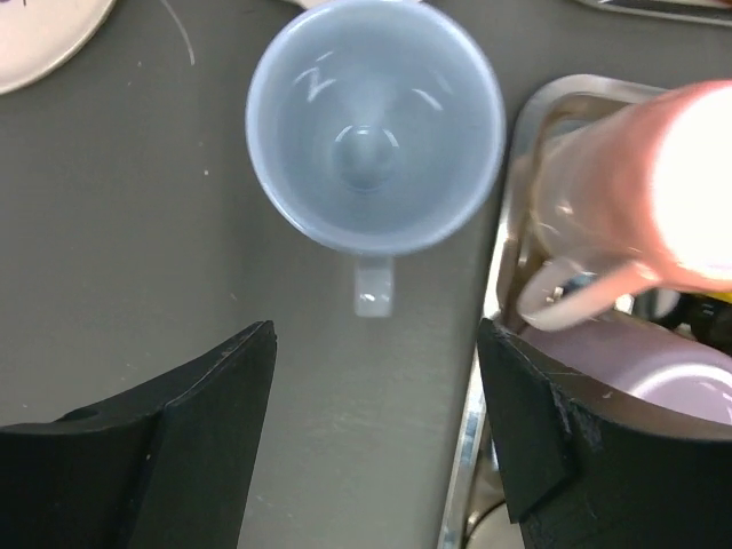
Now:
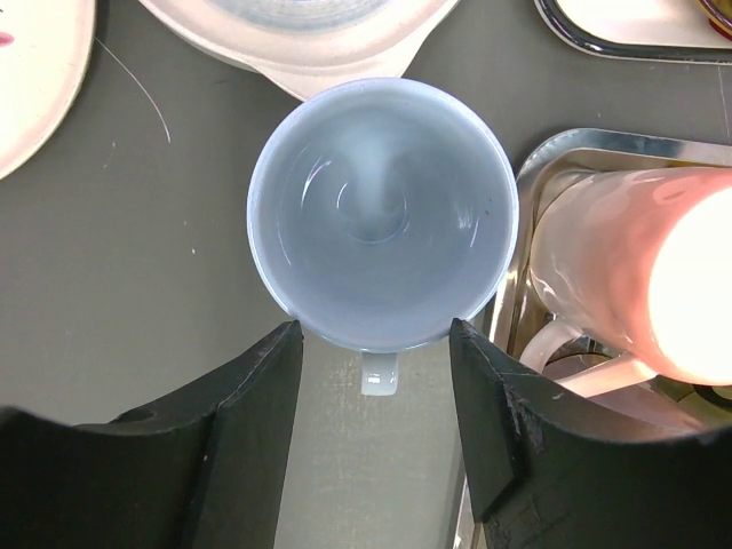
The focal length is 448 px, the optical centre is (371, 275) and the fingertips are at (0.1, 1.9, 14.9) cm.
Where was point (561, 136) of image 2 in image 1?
[558, 81]
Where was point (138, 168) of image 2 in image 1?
[160, 87]
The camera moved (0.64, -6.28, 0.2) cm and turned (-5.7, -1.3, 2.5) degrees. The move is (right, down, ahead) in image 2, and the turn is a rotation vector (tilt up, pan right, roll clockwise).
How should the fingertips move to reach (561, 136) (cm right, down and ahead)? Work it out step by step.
Same point in image 1: (558, 81)
Lens distortion: small
With the camera's turn undone = (558, 81) rotated by (5.7, 1.3, -2.5) degrees = (570, 14)
Disparity in y = 14 - 136 = -122 px
Pixels from centre = 14 - 275 = -261 px
Depth = (focal length · move down - pixels from centre · move ahead) / disparity = (448 · (-6.28) - (-261) · 0.2) / (-122) = (-2813.44 - (-52.2)) / (-122) = -2761.24 / (-122) = 22.6 cm
Right of the camera = (x - centre x) · depth / focal length = (561 - 371) · 22.6 / 448 = 9.6 cm
Down from the camera = (y - centre y) · depth / focal length = (136 - 275) · 22.6 / 448 = -7.0 cm
Offset = (right, down, depth) - fingertips = (9.6, -7.0, 22.6) - (0.1, 1.9, 14.9) = (9.5, -8.9, 7.7) cm
Would closing now pinch that exact spot? no
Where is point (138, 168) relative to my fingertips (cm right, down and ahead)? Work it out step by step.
Same point in image 1: (160, 87)
Lens distortion: small
With the camera's turn undone = (160, 87) rotated by (5.7, 1.3, -2.5) degrees = (153, 44)
Disparity in y = 44 - 168 = -124 px
Pixels from centre = 44 - 275 = -231 px
Depth = (focal length · move down - pixels from centre · move ahead) / disparity = (448 · (-6.28) - (-231) · 0.2) / (-124) = (-2813.44 - (-46.2)) / (-124) = -2767.24 / (-124) = 22.3 cm
Right of the camera = (x - centre x) · depth / focal length = (138 - 371) · 22.3 / 448 = -11.6 cm
Down from the camera = (y - centre y) · depth / focal length = (168 - 275) · 22.3 / 448 = -5.3 cm
Offset = (right, down, depth) - fingertips = (-11.6, -5.3, 22.3) - (0.1, 1.9, 14.9) = (-11.7, -7.2, 7.4) cm
Would closing now pinch that exact spot? no
